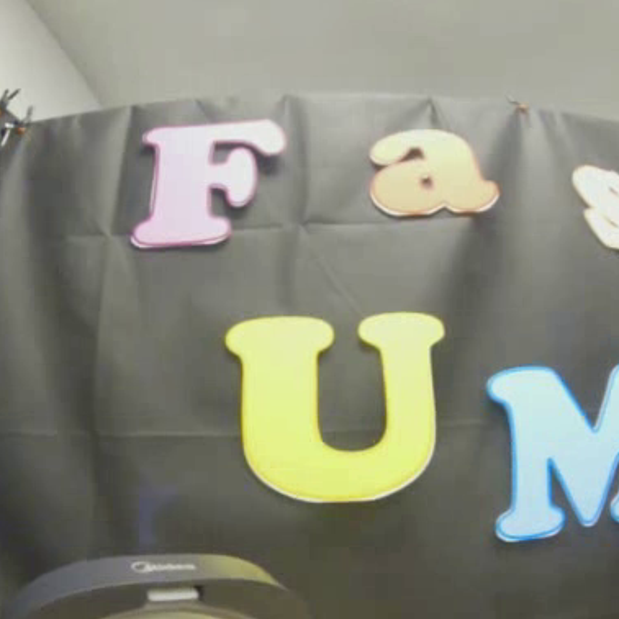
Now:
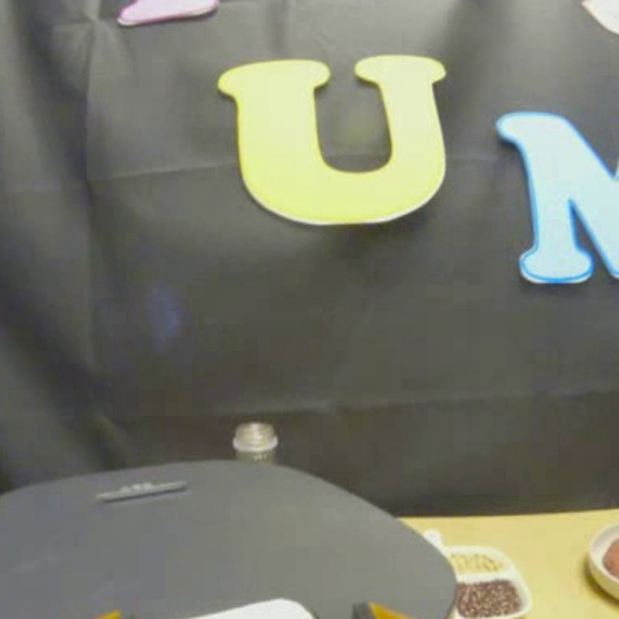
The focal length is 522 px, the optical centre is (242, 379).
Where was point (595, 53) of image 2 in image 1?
[590, 276]
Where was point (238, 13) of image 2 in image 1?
[249, 245]
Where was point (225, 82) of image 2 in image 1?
[232, 338]
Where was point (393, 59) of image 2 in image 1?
[396, 318]
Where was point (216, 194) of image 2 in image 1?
[218, 462]
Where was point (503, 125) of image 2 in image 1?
[494, 385]
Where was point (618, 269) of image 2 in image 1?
[588, 518]
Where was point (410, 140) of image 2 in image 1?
[404, 414]
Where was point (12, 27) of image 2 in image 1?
[26, 222]
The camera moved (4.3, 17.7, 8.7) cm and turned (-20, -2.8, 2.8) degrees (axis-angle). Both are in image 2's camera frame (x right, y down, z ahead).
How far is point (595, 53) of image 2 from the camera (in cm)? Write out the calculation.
Same point in image 1: (590, 276)
Lens distortion: too large to triangulate
Depth ≈ 61.7 cm
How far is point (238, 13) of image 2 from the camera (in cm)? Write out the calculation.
Same point in image 1: (249, 245)
Lens distortion: too large to triangulate
Depth ≈ 75.4 cm
